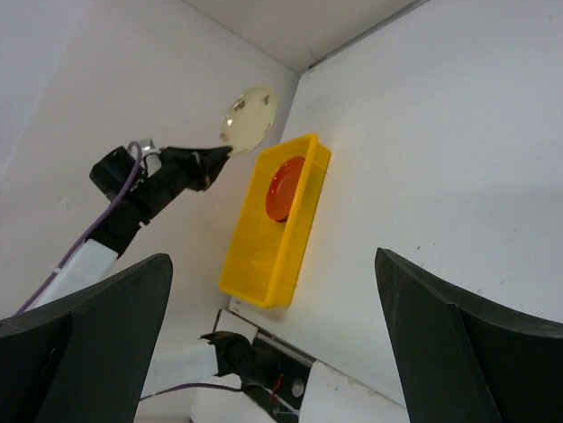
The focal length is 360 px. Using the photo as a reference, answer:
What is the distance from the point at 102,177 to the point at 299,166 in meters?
0.404

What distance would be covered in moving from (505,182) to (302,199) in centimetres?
37.0

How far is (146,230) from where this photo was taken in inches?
33.39

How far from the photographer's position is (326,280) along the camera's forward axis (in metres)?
0.640

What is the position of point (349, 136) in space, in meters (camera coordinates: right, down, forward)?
(0.141, -0.154, 0.733)

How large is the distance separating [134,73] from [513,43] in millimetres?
773

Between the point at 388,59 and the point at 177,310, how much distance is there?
746 millimetres

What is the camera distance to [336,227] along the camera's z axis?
66.9cm

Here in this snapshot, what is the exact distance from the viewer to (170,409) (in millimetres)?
862

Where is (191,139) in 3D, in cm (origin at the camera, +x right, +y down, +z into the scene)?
(-23.1, -18.5, 91.8)

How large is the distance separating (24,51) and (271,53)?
1.971 feet

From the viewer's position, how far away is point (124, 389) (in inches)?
4.15

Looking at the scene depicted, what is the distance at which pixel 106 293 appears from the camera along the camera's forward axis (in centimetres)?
9.8

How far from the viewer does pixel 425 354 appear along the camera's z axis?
0.097m

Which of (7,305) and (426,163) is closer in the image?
(426,163)

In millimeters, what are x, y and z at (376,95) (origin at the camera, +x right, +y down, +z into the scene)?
(191, -232, 707)

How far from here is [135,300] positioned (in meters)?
0.113

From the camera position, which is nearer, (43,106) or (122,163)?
(122,163)

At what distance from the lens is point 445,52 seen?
0.590 m

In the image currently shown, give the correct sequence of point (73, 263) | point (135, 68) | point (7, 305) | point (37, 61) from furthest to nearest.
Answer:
point (135, 68)
point (37, 61)
point (7, 305)
point (73, 263)

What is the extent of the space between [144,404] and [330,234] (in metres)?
0.604

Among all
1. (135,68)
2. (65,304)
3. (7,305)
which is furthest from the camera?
(135,68)

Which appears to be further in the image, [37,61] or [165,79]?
[165,79]
